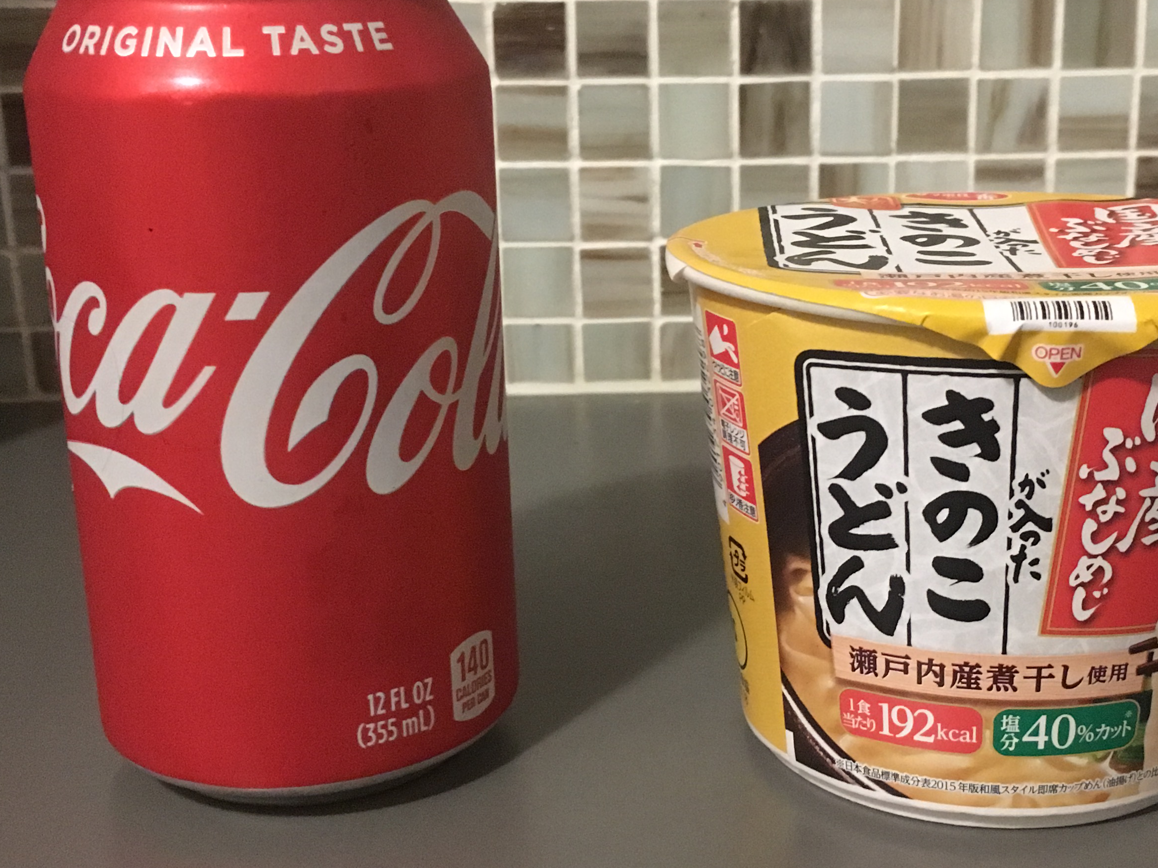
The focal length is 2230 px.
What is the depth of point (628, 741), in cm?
36.7
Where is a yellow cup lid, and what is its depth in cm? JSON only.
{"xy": [1014, 266], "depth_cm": 33.3}
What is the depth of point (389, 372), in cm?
32.7
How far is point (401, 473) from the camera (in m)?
0.333
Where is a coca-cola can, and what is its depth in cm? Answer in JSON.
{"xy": [276, 365], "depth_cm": 32.0}
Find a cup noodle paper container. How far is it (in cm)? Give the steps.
Position in the image: (998, 481)
Edge pixels: (950, 816), (1040, 194)
Size in the image = √((1040 − 950)² + (816 − 194)²) = 628 px
True size ≈ 9.2 cm
Depth = focal length × true size ÷ size in the image = 2230 × 9.2 ÷ 628 = 32.7 cm
